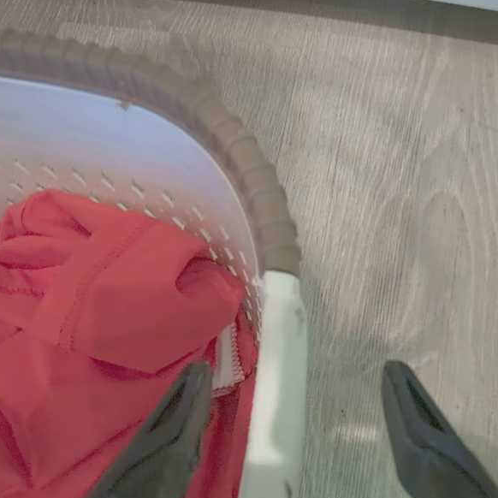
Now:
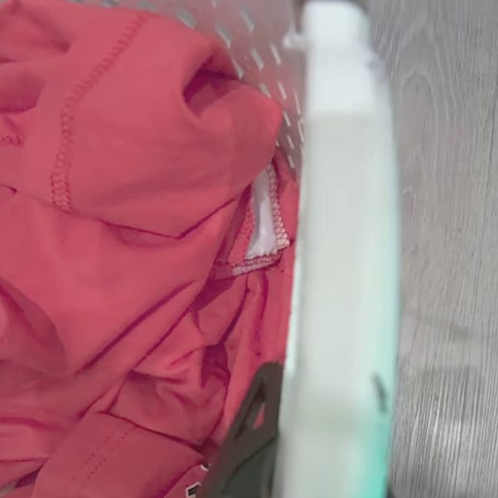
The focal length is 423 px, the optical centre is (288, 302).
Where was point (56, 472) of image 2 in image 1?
moved
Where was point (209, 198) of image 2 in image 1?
moved
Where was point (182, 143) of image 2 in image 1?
moved
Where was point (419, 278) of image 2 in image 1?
out of view
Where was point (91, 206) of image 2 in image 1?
moved
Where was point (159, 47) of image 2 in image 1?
moved
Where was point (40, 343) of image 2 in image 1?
moved
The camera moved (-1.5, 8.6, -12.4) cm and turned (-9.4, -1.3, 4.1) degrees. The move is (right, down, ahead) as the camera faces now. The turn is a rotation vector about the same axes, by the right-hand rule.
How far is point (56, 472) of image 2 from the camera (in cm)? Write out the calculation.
Same point in image 1: it moved, so can't triangulate
Depth ≈ 15.1 cm
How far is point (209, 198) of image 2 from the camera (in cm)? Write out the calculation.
Same point in image 1: it moved, so can't triangulate
Depth ≈ 12.5 cm
